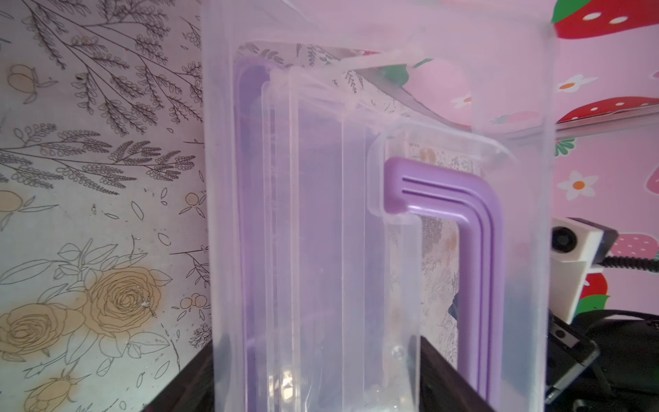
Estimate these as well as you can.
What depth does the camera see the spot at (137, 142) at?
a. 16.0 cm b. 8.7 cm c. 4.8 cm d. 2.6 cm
a
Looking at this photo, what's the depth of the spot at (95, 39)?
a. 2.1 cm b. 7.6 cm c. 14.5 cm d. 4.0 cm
c
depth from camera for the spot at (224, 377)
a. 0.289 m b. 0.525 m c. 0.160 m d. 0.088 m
d
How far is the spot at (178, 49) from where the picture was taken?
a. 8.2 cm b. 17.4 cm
b
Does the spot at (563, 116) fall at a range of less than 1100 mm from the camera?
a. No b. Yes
b
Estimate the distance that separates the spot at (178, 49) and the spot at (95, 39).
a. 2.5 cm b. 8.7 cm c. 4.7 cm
c
